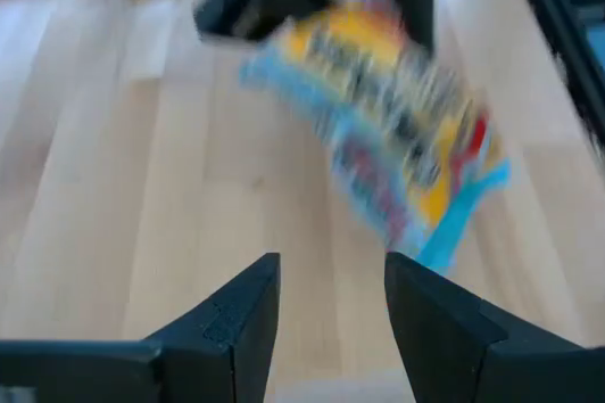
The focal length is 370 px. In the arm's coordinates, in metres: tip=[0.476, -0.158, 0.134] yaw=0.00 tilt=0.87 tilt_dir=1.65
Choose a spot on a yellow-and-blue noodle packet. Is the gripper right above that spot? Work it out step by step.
Yellow-and-blue noodle packet: at (359, 108)
Where the gripper would land: (334, 340)
Gap right in the image ≈ 0.014 m
Gap up in the image ≈ 0.065 m
Image right, in the arm's axes = (cos(yaw), sin(yaw)) = (cos(0.00), sin(0.00)) = (1.000, 0.000)
Image up, in the arm's axes = (-sin(yaw), cos(yaw)) = (0.000, 1.000)
Move = gap right × image right + gap up × image up = 0.014 × (1.000, 0.000) + 0.065 × (0.000, 1.000) = (0.014, 0.065) m
Target = tip + move = (0.476, -0.158) + (0.014, 0.065) = (0.490, -0.093) m
Distance to move = √(0.014² + 0.065²) = 0.066 m
Lined up (within 0.02 m)? 0.066 ≥ 0.02, so no
